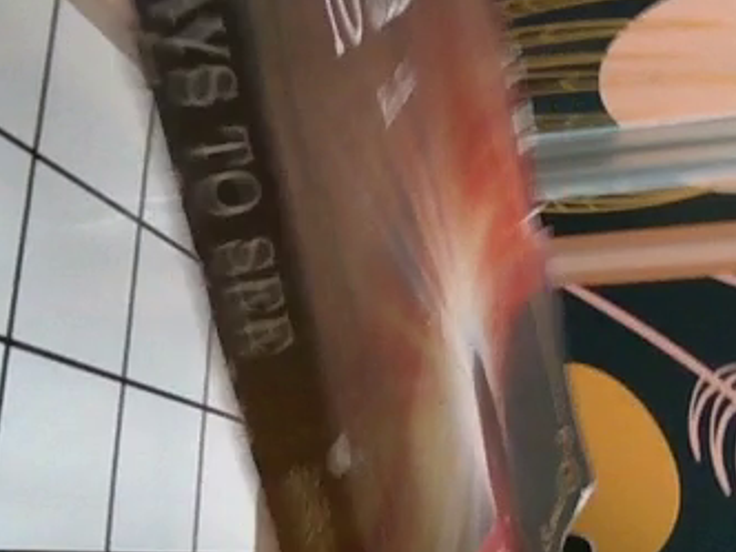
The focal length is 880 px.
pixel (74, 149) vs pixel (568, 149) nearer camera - Pixel (74, 149)
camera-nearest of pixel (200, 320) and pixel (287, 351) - Pixel (287, 351)
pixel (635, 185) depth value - 72 cm
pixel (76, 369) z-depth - 48 cm
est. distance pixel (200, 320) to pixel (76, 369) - 14 cm
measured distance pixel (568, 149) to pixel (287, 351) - 67 cm
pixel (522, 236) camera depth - 20 cm
